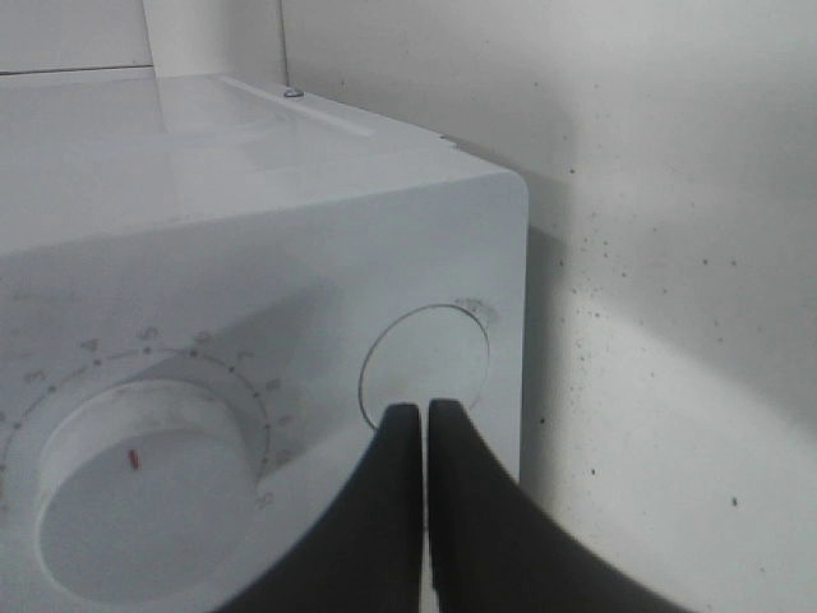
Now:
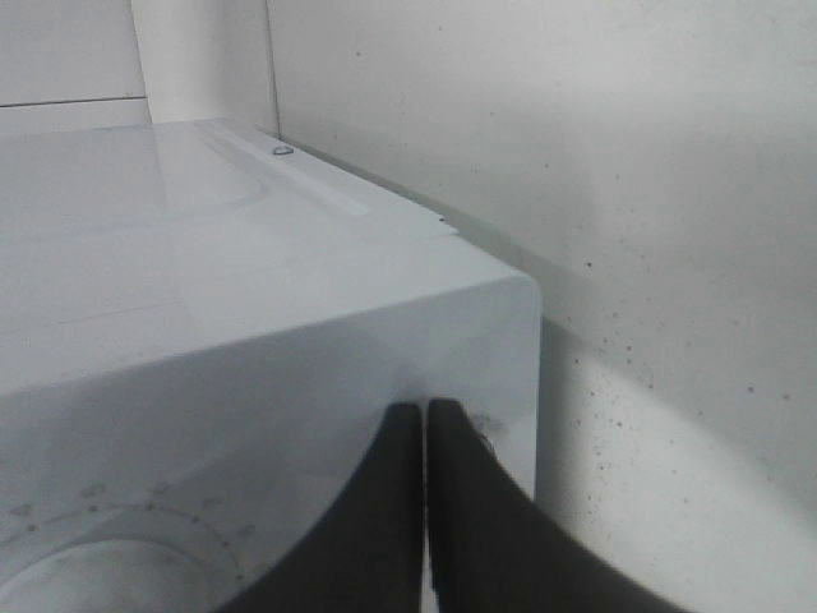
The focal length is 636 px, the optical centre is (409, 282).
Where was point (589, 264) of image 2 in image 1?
[572, 172]
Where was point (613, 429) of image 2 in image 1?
[591, 321]
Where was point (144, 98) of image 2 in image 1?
[150, 65]
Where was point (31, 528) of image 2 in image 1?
[96, 361]
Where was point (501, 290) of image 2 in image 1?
[492, 188]
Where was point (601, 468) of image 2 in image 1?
[582, 358]
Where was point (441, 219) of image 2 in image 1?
[441, 136]
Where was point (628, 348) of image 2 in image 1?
[605, 243]
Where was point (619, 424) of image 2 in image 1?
[597, 315]
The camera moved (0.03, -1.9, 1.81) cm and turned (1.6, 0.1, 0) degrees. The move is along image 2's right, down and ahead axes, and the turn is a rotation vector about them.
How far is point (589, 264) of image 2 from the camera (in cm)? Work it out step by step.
In image 1: (572, 172)
Lens distortion: small
Corrected for the turn = (572, 172) rotated by (-1.6, -0.1, 0) degrees = (570, 190)
Disparity in y = 190 − 264 = -74 px
Pixels from centre = 190 − 282 = -92 px
Depth = (focal length × move down − pixels from centre × move ahead) / disparity = (636 × (-1.9) − (-92) × 1.81) / (-74) = (-1208.4 − (-166.52)) / (-74) = -1041.88 / (-74) = 14.1 cm
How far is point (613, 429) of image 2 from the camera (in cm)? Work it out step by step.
In image 1: (591, 321)
Lens distortion: small
Corrected for the turn = (591, 321) rotated by (-1.6, -0.1, 0) degrees = (590, 339)
Disparity in y = 339 − 429 = -90 px
Pixels from centre = 339 − 282 = 57 px
Depth = (focal length × move down − pixels from centre × move ahead) / disparity = (636 × (-1.9) − 57 × 1.81) / (-90) = (-1208.4 − 103.17) / (-90) = -1311.57 / (-90) = 14.6 cm
